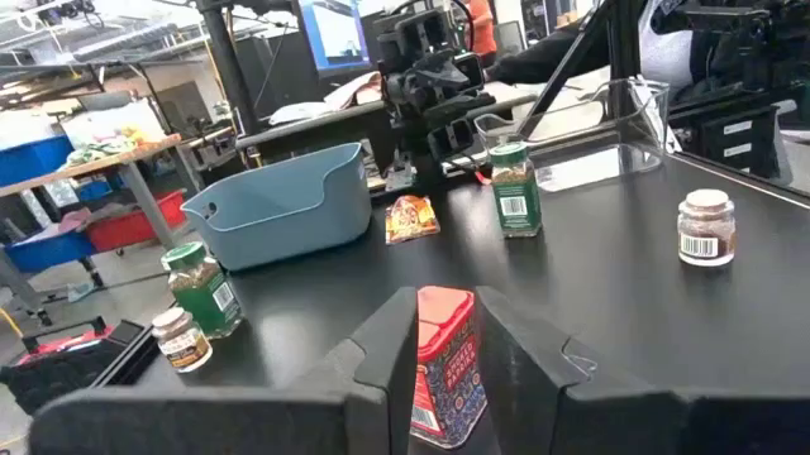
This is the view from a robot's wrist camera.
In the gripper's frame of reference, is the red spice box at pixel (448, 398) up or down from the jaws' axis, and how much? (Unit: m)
0.122 meters down

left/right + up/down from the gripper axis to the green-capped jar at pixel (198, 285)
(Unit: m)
0.241 meters left / 0.152 meters down

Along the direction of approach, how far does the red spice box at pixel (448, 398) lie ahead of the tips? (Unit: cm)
9.9 centimeters

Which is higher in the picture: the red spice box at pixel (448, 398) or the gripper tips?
the gripper tips

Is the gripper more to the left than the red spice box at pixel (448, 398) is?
yes

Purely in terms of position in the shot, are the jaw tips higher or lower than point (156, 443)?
higher

